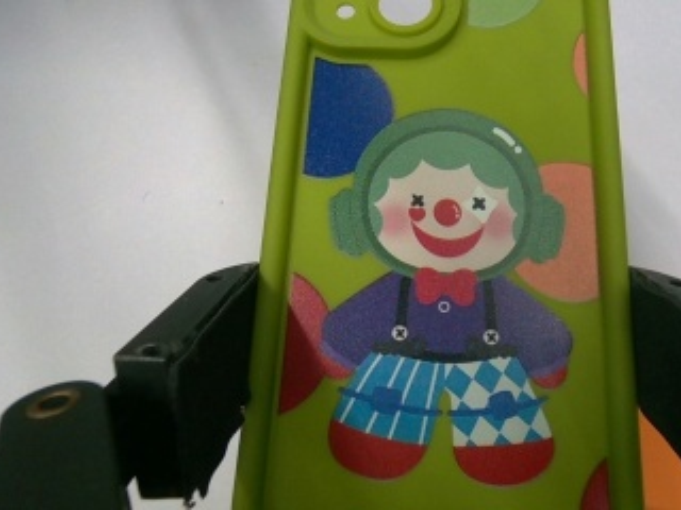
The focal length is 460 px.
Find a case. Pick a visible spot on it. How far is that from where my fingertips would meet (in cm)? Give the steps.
Where the fingertips would meet: pixel (427, 281), depth ≈ 11.2 cm
Case: pixel (445, 279), depth ≈ 8.4 cm
Ahead = object depth - fingertip depth = 8.4 - 11.2 = -2.8 cm
Right of the fingertips ≈ 0.1 cm
Down from the fingertips ≈ -0.2 cm
Straight-line distance = √(ahead² + right² + down²) = √((-2.8)² + 0.1² + (-0.2)²) = 2.8 cm
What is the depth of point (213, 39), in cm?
22.5
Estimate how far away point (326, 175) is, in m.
0.09
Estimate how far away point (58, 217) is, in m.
0.20
